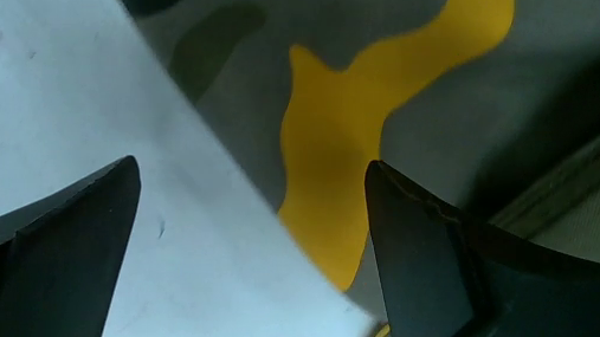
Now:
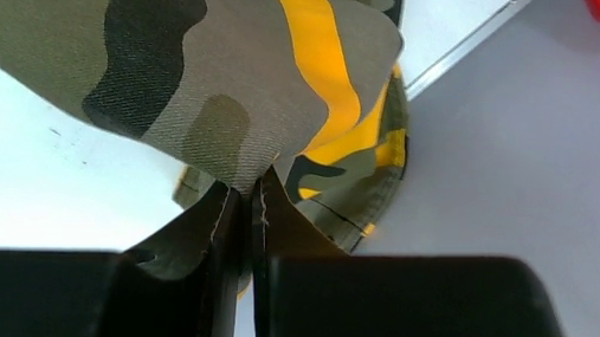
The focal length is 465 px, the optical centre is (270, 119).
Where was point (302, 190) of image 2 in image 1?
out of view
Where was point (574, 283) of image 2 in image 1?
out of view
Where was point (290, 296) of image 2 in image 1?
on the gripper
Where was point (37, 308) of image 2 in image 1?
on the gripper
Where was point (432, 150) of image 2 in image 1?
out of view
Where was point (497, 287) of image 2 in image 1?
on the gripper
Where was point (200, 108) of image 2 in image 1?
moved
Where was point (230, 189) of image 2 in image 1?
on the gripper
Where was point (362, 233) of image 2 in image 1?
out of view
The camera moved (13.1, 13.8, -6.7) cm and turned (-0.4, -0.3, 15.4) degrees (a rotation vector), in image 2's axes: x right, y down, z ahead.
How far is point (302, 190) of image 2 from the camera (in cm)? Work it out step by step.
In image 1: out of view, so can't triangulate
Depth by eye ≈ 30.8 cm
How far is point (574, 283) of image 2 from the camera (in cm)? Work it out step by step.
In image 1: out of view, so can't triangulate
Depth by eye ≈ 21.3 cm
